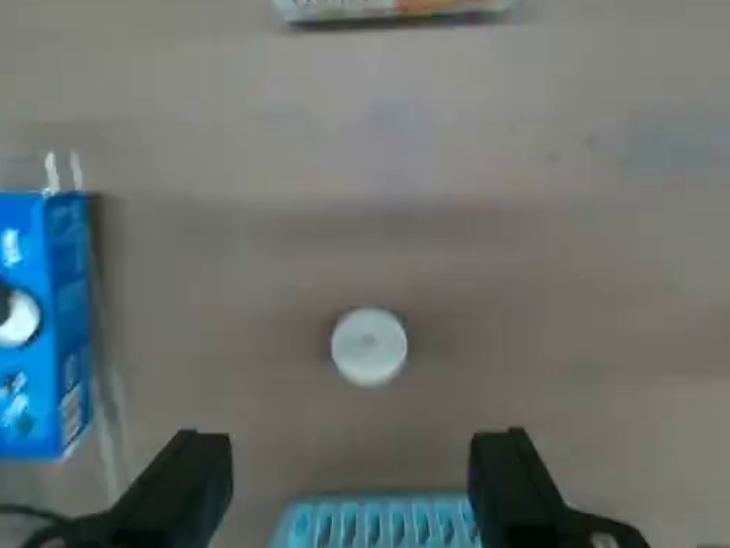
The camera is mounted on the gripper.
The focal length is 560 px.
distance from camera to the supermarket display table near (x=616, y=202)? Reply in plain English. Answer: I'd estimate 16.6 inches.
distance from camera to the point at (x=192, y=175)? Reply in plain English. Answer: I'd estimate 16.6 inches.
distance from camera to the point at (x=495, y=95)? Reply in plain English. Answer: I'd estimate 15.9 inches.
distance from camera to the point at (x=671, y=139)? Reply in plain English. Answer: I'd estimate 16.1 inches.
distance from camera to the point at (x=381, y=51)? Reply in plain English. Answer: I'd estimate 15.7 inches.
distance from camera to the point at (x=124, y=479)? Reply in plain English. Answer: I'd estimate 18.9 inches.
